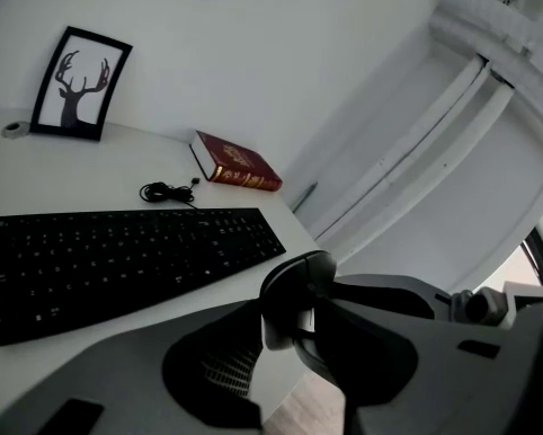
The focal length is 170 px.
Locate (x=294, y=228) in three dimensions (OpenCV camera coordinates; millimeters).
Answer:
(69, 32, 504)

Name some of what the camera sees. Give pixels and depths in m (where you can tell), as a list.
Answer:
- keyboard [124,259]
- coiled black cable [169,193]
- red book [237,163]: 0.441 m

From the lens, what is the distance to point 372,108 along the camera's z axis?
2.511 ft

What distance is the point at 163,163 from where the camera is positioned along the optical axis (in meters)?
0.331

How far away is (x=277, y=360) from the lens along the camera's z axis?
19.7 cm

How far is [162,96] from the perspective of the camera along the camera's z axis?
1.054 feet

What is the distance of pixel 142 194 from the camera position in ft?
0.811

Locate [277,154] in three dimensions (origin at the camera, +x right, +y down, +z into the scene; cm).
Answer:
(2.5, -27.5, 71.9)

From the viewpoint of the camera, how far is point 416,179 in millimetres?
589

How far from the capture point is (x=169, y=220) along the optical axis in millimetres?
226

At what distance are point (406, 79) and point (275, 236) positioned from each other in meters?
1.216

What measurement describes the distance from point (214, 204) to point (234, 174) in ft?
0.363

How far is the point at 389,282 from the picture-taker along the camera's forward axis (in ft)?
0.405

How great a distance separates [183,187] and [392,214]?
2.611 ft

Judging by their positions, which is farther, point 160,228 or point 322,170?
point 322,170

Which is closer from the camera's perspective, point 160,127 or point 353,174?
point 160,127

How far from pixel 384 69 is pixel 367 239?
2.793 feet

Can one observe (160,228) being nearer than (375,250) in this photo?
Yes
